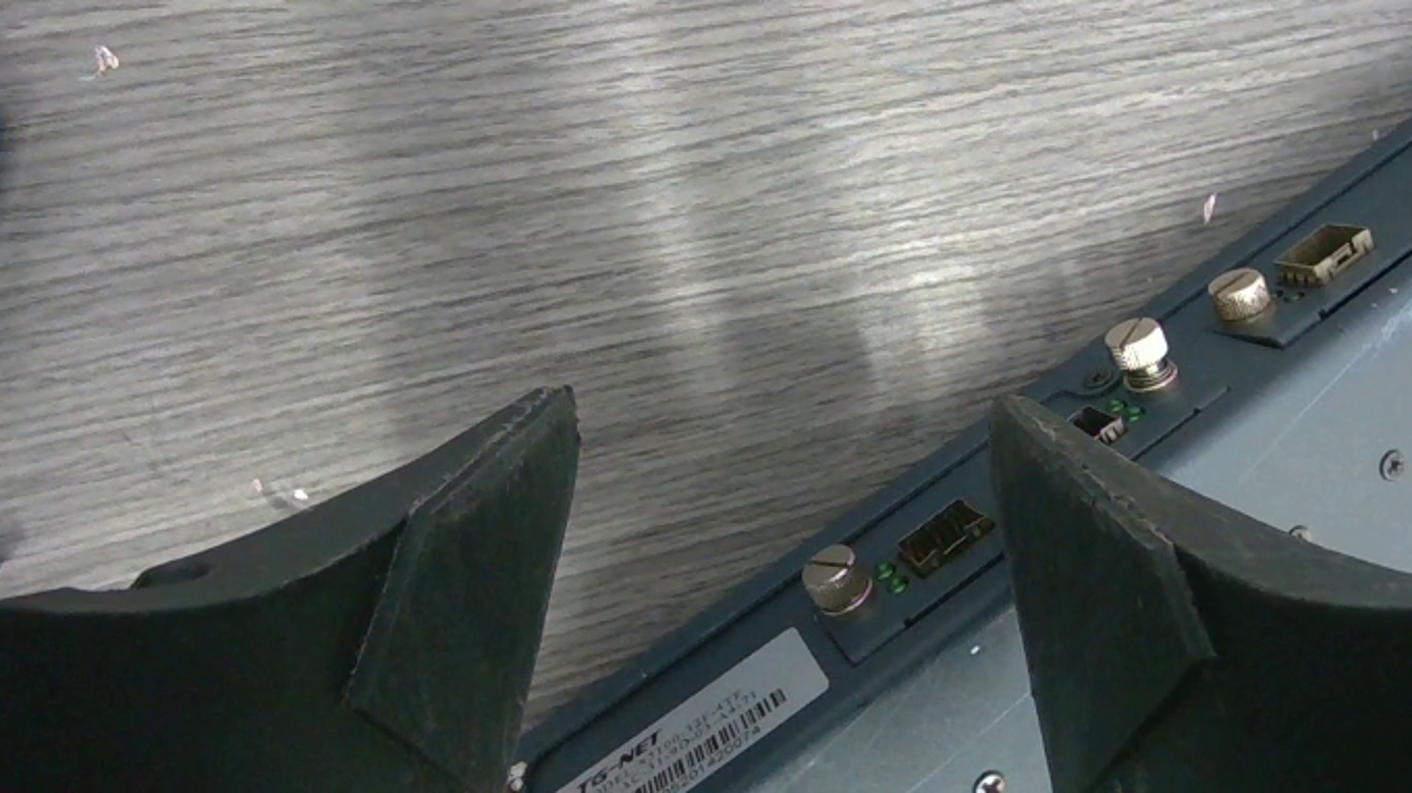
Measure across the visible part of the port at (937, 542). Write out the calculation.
True size ~ 1.5 cm
Edges: (908, 565), (979, 511)
Apparent size = sqrt((979 - 908)**2 + (565 - 511)**2) = 89 px
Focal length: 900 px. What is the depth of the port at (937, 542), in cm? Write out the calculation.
Distance from the camera = focal length * true size / apparent size = 900 * 1.5 / 89 = 15.2 cm
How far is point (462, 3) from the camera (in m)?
0.143
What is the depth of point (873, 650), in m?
0.141
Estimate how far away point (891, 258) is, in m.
0.171
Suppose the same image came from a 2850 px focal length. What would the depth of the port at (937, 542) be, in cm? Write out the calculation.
Distance from the camera = focal length * true size / apparent size = 2850 * 1.5 / 89 = 48.0 cm
